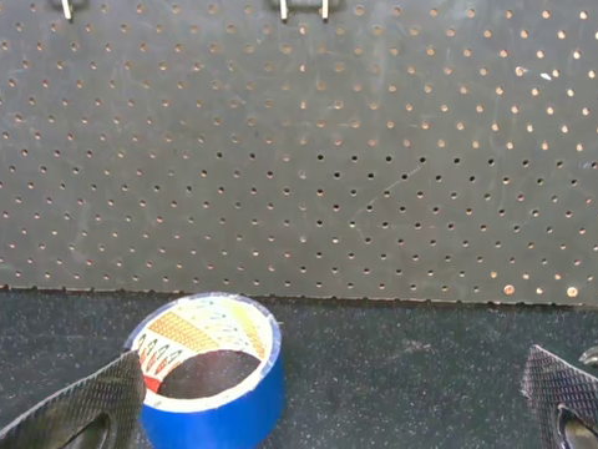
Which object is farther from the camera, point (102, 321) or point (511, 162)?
point (102, 321)

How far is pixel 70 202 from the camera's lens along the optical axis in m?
0.346

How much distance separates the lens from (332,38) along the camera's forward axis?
0.278 meters

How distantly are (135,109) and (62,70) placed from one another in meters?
0.058

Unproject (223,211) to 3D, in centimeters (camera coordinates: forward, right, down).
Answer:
(32.8, -5.8, -1.0)

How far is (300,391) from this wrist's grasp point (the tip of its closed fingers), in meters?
0.185

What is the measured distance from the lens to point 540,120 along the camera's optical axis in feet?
0.902

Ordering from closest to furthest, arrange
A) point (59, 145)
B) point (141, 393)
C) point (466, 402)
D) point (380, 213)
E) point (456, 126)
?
point (141, 393)
point (466, 402)
point (456, 126)
point (380, 213)
point (59, 145)

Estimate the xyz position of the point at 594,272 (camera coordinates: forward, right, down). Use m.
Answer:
(0.298, 0.232, 0.038)

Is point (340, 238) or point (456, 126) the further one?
point (340, 238)

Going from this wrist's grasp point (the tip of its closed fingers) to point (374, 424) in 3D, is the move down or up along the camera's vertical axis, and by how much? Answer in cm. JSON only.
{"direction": "down", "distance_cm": 9.0}

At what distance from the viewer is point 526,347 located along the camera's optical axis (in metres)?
0.282

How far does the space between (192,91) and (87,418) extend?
26.3 centimetres

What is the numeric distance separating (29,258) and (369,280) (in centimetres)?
29.0

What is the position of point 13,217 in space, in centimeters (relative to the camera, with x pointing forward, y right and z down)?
(35.8, -23.6, -0.5)

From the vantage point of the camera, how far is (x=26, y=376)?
293 mm

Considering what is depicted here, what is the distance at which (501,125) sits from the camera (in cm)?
28.0

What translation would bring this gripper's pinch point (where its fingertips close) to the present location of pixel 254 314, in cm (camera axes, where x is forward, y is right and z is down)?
(16.0, -3.6, 2.5)

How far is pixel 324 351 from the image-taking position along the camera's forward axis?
0.293 m

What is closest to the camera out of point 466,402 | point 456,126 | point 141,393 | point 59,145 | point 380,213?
point 141,393

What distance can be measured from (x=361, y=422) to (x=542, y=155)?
223 millimetres

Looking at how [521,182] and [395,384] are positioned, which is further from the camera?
[521,182]

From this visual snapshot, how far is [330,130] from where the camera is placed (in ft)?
0.976

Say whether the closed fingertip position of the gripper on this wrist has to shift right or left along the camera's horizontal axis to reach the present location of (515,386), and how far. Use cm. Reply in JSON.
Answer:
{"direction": "right", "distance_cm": 13.4}

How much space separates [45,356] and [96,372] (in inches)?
10.73

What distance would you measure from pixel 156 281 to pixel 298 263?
0.123 m

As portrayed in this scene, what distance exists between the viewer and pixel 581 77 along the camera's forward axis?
263mm
